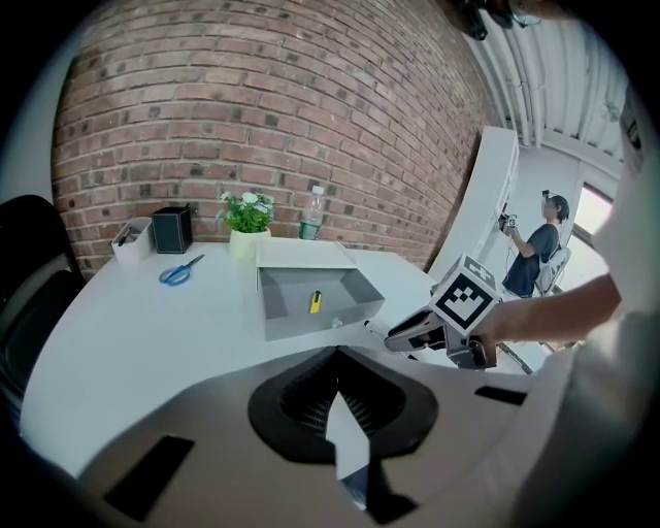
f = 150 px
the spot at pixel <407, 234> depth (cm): 91.5
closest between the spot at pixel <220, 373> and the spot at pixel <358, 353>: spot at pixel <358, 353>
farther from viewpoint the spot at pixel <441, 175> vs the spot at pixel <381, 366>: spot at pixel <441, 175>
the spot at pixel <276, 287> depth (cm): 33.2
